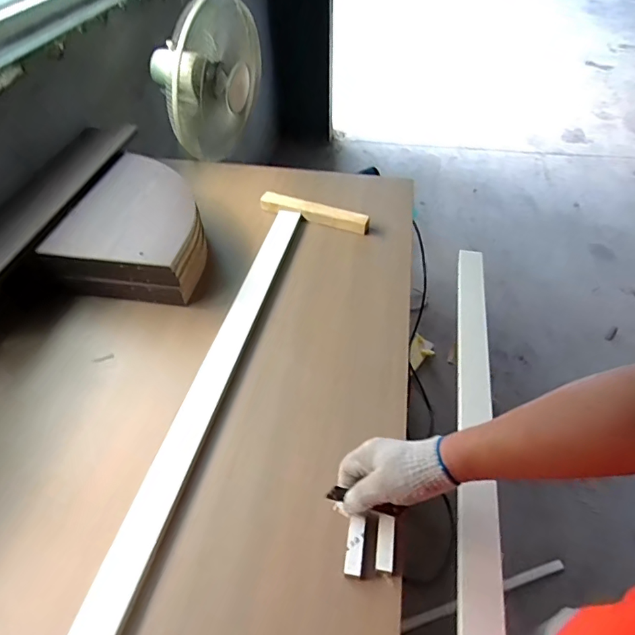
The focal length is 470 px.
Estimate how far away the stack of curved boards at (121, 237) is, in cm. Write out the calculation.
Opposite edges: (34, 249), (207, 249)
True size ≈ 35.9 cm
Size in pixels = 207 − 34 = 173 px
Depth = focal length × true size ÷ size in pixels = 470 × 35.9 ÷ 173 = 97.5 cm
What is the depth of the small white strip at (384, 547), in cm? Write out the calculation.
Opposite edges: (387, 515), (384, 573)
True size ≈ 7.2 cm
Size in pixels = √((387 − 384)² + (573 − 515)²) = 58 px
Depth = focal length × true size ÷ size in pixels = 470 × 7.2 ÷ 58 = 58.3 cm
